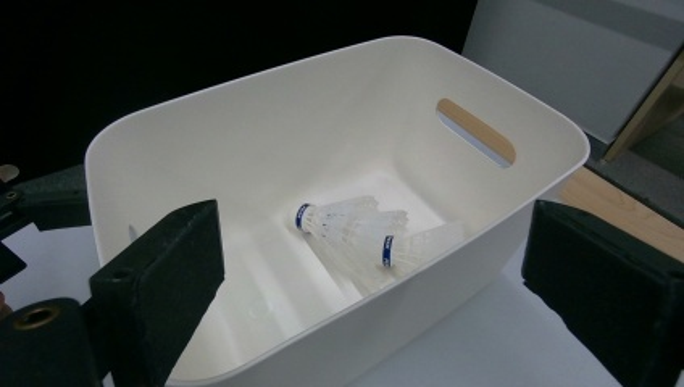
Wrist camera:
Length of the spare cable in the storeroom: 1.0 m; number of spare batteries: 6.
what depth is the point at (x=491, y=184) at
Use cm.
28.5
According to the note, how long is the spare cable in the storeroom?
1.0 m
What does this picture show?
A white plastic bin with a few shuttlecocks inside sits on a white surface, with dark gripper fingers on either side.
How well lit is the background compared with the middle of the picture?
The background is mostly very dark, while the middle is much brighter.
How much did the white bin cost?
The photo can't show that.
